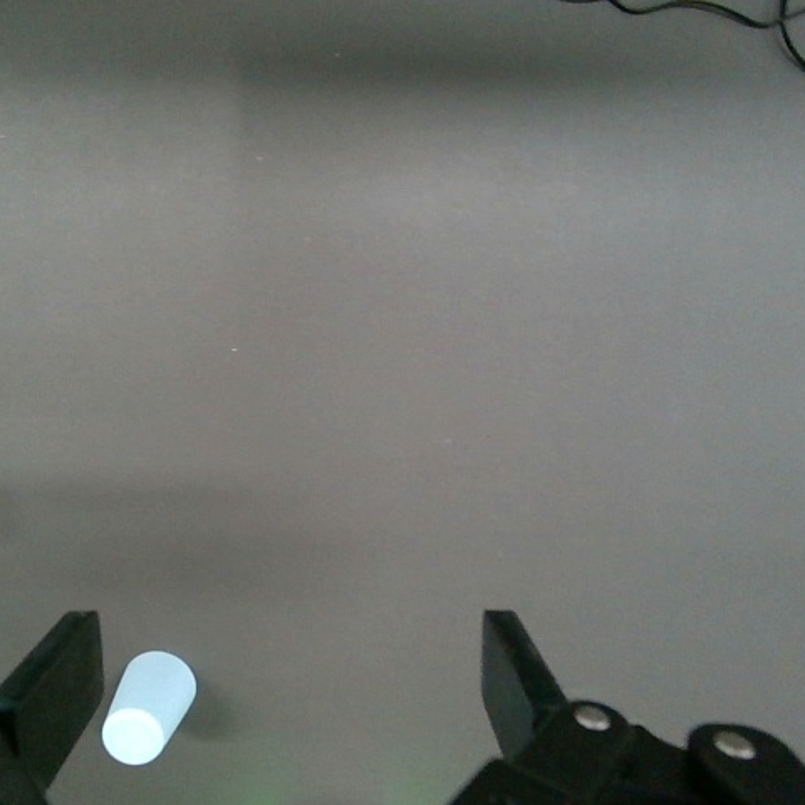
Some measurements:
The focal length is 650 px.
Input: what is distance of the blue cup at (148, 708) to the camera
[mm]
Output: Somewhere near 586 mm.
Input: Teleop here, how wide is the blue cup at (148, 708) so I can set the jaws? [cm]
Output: I'd put it at 6.6 cm.
